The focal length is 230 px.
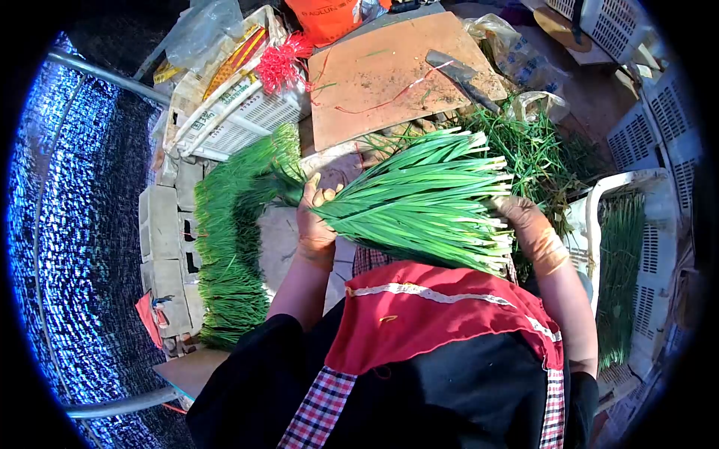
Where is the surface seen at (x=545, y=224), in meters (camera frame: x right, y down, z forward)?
(0.264, 0.009, 0.248)

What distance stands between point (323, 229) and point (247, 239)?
75.8 centimetres

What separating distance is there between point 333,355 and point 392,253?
0.201 meters

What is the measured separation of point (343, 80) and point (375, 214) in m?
0.516

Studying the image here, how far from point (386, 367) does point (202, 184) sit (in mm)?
1343

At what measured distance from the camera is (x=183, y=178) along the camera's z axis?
1045 mm

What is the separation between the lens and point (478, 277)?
0.690 feet

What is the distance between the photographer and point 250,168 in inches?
38.42

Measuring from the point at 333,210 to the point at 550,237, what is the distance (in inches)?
13.04

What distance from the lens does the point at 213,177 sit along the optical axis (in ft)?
3.441

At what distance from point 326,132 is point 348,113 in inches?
3.34

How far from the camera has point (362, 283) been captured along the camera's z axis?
0.228 m

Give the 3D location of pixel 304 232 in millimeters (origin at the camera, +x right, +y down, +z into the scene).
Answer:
(-91, 24, 374)

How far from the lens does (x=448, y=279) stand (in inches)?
8.19

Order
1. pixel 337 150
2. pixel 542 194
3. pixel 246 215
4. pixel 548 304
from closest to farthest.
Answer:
pixel 548 304 → pixel 542 194 → pixel 337 150 → pixel 246 215

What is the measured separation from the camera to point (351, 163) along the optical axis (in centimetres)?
85.5

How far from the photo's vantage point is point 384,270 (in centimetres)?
24.5

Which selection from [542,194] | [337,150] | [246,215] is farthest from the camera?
[246,215]

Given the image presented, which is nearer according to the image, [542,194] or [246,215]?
[542,194]

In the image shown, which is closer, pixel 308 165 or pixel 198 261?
pixel 308 165

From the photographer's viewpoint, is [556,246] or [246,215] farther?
[246,215]

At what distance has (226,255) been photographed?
40.56 inches

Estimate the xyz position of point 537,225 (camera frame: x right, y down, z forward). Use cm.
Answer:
(24.7, 1.1, 25.0)
